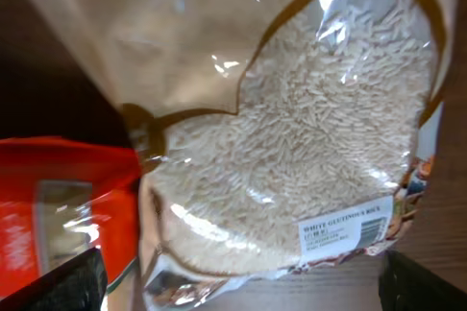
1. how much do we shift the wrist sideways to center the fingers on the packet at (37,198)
Left by 7.1 cm.
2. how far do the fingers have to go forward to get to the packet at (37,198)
1.8 cm.
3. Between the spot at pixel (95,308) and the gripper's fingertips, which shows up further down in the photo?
The spot at pixel (95,308).
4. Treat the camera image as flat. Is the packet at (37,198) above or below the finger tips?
Above.
